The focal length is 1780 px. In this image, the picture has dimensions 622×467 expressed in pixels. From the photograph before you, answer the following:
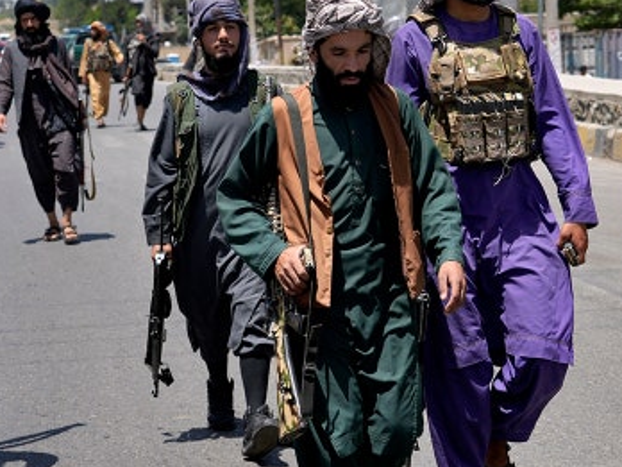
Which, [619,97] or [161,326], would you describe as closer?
[161,326]

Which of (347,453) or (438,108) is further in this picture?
(438,108)

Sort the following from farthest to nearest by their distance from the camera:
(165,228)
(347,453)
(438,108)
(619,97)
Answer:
(619,97) > (165,228) > (438,108) > (347,453)

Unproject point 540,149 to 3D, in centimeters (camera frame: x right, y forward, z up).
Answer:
(72, 560, 26)

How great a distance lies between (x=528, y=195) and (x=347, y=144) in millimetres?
916

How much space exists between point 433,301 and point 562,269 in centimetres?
58

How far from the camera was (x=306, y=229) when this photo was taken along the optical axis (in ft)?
15.5

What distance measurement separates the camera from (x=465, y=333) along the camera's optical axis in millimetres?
5218

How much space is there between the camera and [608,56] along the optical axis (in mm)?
44149

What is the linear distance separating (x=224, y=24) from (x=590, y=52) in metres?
40.1

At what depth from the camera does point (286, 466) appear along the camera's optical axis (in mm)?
6682

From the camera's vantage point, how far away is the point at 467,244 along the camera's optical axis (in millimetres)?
5443

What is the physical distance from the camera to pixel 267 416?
6.42 metres

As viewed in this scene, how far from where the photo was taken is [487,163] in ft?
17.9

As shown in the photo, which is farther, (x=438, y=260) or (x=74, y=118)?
(x=74, y=118)

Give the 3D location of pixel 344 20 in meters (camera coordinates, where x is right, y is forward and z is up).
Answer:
(0.09, 4.69, 0.56)

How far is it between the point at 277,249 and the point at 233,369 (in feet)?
12.7

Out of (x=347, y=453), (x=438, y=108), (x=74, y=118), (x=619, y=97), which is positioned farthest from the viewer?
(x=619, y=97)

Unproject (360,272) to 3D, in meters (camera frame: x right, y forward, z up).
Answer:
(0.13, 4.74, -0.10)

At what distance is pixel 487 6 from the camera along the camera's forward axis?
5523 millimetres

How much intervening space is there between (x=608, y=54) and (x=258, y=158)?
40.2 metres

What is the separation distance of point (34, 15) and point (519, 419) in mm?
7941

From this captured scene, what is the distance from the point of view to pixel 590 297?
402 inches
